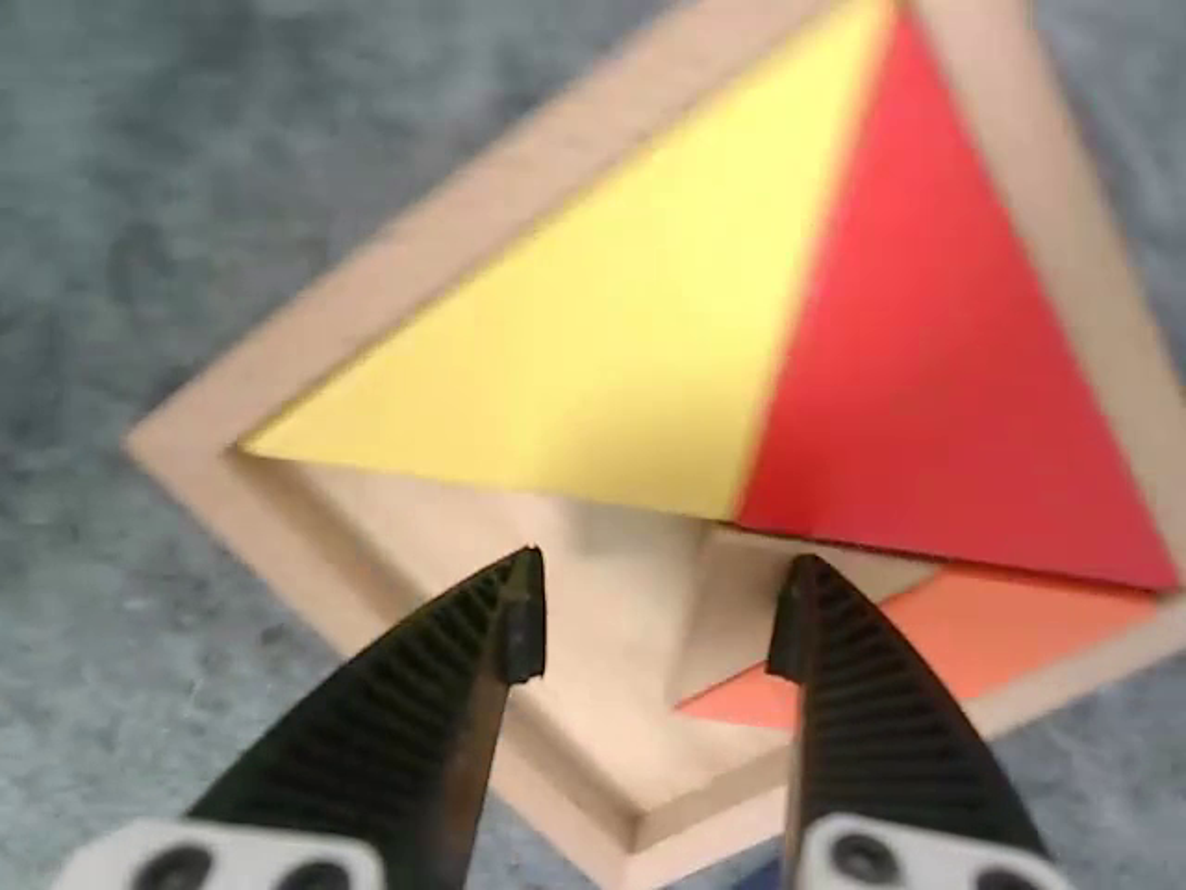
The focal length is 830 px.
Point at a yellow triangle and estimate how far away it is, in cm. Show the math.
Location: (599, 366)
Edge pixels: (558, 211), (748, 470)
Span in the image = sqrt((748 - 558)^2 + (470 - 211)^2) = 321 px
Physical span: about 4.3 cm
Distance from the camera = focal length * physical span / span in the image = 830 * 4.3 / 321 = 11.1 cm
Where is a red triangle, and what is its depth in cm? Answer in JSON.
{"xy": [936, 425], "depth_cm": 11.3}
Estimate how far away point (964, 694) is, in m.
0.135
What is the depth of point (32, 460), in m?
0.127
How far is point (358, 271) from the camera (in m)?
0.104
